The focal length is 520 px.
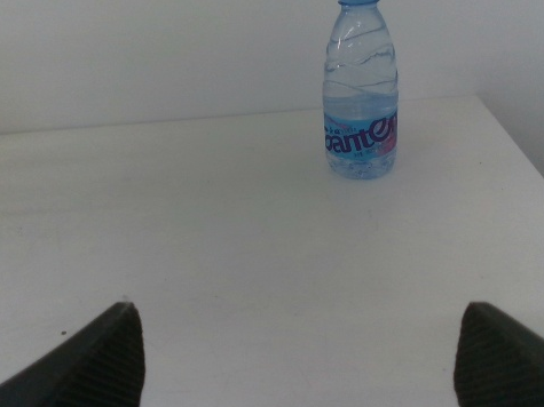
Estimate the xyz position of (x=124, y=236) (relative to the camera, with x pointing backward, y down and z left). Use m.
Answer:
(-0.427, 0.027, 0.122)

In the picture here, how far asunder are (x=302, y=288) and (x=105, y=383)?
263mm

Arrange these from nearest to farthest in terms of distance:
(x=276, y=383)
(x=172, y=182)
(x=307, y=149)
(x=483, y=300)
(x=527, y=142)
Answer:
(x=276, y=383), (x=483, y=300), (x=172, y=182), (x=307, y=149), (x=527, y=142)

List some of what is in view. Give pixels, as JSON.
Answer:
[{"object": "water bottle", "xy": [365, 95]}]

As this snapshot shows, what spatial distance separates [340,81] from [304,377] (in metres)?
0.247

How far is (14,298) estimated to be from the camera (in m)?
0.371

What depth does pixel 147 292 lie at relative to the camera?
36.5 centimetres

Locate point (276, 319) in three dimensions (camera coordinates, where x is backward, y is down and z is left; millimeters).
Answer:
(-331, 74, -3)

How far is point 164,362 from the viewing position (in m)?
0.309

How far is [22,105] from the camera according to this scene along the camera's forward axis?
62.1 cm

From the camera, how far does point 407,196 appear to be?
0.443m

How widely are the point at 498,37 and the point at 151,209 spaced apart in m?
0.421

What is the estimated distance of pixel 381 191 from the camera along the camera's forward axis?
45.2 centimetres

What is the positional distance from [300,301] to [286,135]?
0.264m

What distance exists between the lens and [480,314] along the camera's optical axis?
0.351 feet

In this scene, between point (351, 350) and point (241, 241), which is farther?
point (241, 241)

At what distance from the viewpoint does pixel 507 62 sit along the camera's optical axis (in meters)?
0.593
